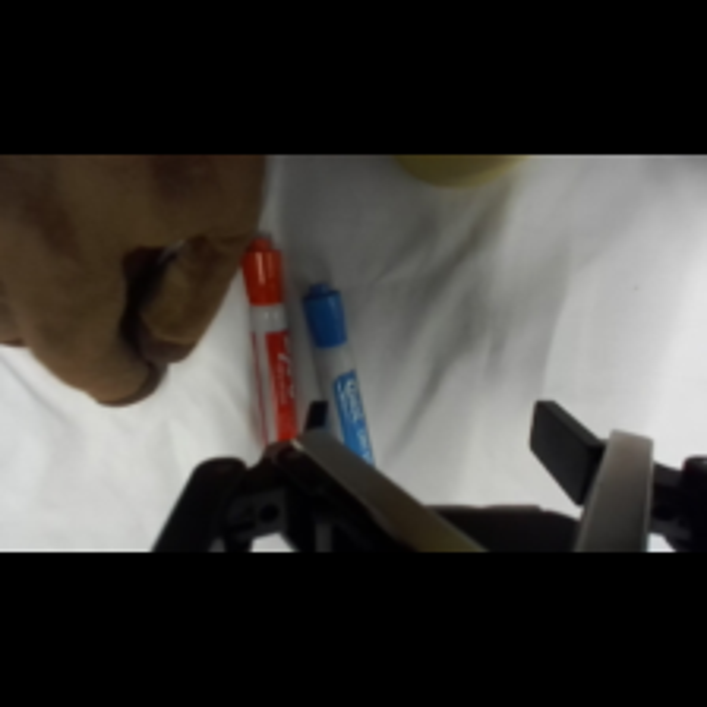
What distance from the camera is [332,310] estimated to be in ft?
0.602

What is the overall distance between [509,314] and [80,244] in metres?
0.177

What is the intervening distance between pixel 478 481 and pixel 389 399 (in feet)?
0.245

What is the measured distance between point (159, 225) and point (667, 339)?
9.63 inches

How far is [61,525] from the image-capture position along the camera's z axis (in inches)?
8.29

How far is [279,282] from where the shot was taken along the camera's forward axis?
0.589ft

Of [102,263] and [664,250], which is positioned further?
[664,250]

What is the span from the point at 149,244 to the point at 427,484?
0.181 meters

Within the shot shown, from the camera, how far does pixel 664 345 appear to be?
0.204 m

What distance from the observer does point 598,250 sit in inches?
7.37

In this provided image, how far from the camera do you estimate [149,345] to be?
0.162 meters

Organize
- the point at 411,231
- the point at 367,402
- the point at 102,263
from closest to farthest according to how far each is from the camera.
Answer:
the point at 102,263, the point at 411,231, the point at 367,402

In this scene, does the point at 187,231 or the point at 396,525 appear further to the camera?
the point at 187,231

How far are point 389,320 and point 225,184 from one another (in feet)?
0.317

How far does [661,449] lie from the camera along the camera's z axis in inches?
8.76

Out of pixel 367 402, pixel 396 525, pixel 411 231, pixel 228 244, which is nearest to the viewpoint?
pixel 396 525

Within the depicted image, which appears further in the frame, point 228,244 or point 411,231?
point 411,231

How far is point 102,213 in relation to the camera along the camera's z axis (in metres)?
0.106

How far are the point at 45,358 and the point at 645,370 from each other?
0.272 meters

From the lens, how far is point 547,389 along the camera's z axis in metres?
0.207

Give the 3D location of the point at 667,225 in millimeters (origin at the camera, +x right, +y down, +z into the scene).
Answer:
(152, -65, 186)

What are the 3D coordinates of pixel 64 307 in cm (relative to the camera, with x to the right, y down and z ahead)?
(-8.5, -1.5, 11.2)

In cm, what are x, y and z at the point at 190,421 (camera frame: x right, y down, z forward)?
(-8.5, 3.3, 19.8)
